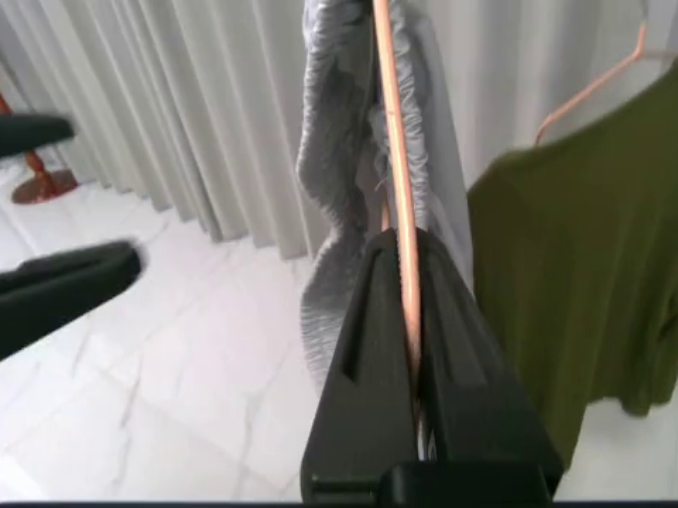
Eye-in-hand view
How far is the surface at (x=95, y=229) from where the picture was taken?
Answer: approximately 233.0 centimetres
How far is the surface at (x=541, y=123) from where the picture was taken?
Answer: approximately 105.3 centimetres
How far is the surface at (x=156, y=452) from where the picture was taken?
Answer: approximately 129.6 centimetres
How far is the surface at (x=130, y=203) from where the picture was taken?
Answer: approximately 250.2 centimetres
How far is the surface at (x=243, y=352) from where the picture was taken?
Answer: approximately 156.6 centimetres
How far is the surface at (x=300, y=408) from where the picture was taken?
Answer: approximately 136.1 centimetres
